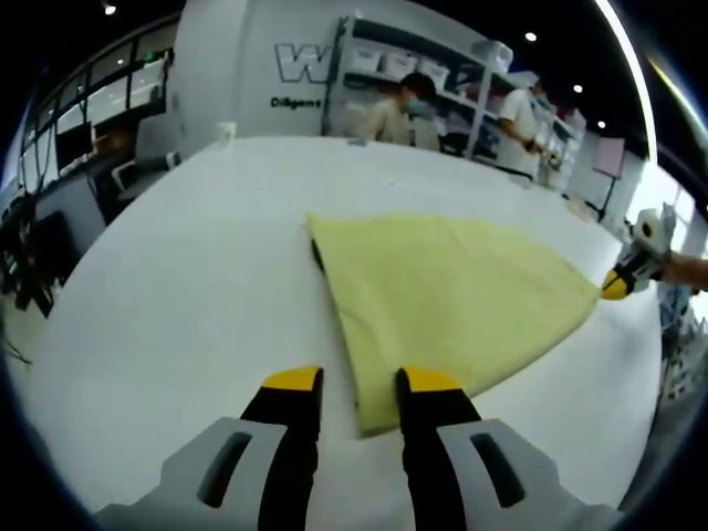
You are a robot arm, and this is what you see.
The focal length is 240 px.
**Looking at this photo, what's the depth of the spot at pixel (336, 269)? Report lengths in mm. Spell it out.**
One hundred eighty-eight millimetres.

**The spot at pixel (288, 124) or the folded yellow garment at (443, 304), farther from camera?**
The spot at pixel (288, 124).

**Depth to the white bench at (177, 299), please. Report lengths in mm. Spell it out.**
One hundred forty-five millimetres.

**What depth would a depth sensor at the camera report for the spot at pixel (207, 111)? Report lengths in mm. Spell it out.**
One thousand five hundred three millimetres.

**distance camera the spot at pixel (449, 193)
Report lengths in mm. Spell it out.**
Four hundred fifty-six millimetres.

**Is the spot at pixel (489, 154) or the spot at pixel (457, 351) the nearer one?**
The spot at pixel (457, 351).

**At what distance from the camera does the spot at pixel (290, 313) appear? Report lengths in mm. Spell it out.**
One hundred fifty-eight millimetres.

